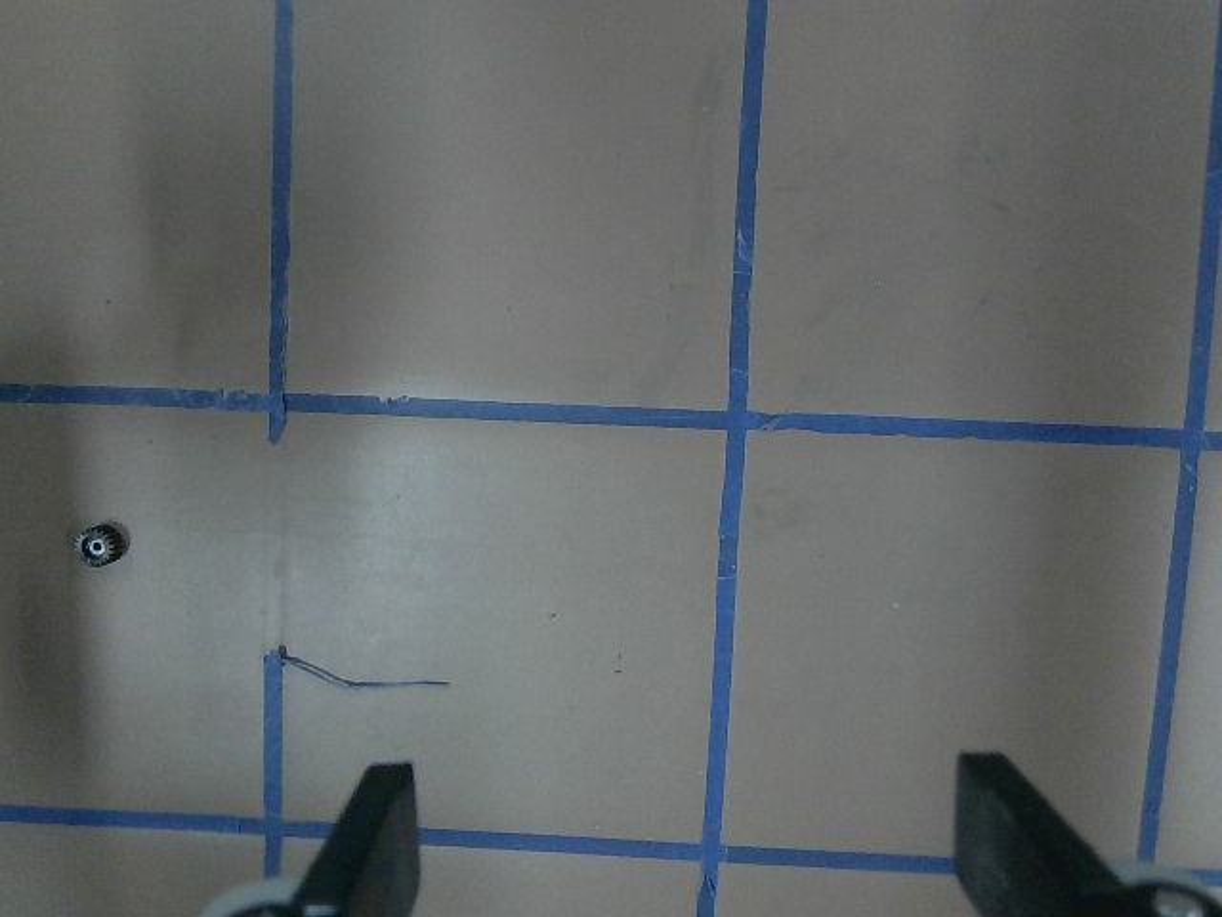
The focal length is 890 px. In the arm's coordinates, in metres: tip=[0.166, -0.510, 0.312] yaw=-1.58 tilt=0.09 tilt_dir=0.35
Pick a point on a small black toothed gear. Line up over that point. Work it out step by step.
Small black toothed gear: pixel (104, 543)
Going straight down, the gripper lands at: (659, 551)
Offset right in the image ≈ -0.301 m
Offset up in the image ≈ 0.009 m
Image right, in the arm's axes = (cos(yaw), sin(yaw)) = (cos(-1.58), sin(-1.58)) = (-0.009, -1.000)
Image up, in the arm's axes = (-sin(yaw), cos(yaw)) = (1.000, -0.009)
Move = offset right × image right + offset up × image up = -0.301 × (-0.009, -1.000) + 0.009 × (1.000, -0.009) = (0.012, 0.301) m
Goal = tip + move = (0.166, -0.510) + (0.012, 0.301) = (0.178, -0.209) m
Length of the move = √(0.012² + 0.301²) = 0.301 m
Already lined up (within 0.02 m)? 0.301 ≥ 0.02, so no
